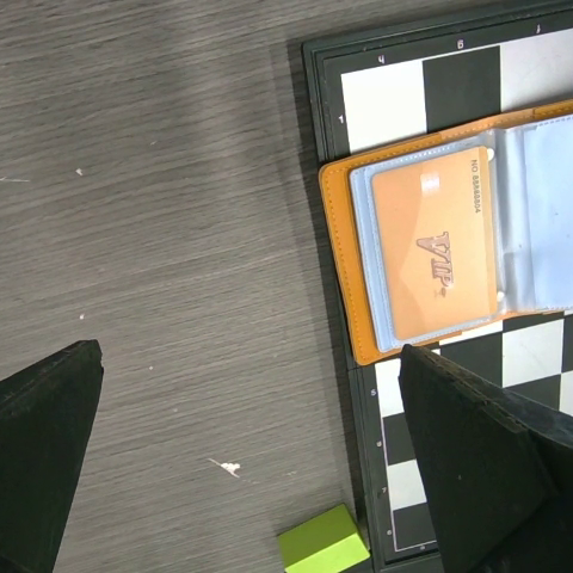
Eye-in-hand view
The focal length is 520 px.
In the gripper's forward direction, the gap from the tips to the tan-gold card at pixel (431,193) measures 10.0 cm.
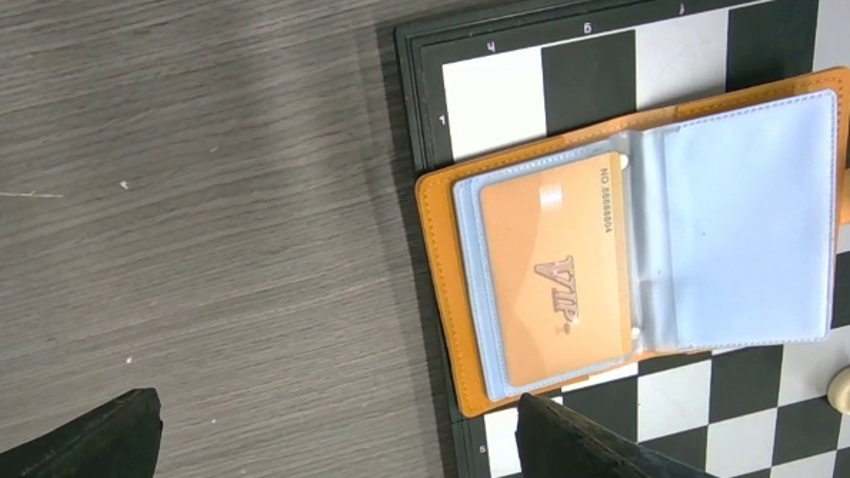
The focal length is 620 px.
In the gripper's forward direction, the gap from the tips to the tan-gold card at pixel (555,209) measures 9.9 cm.
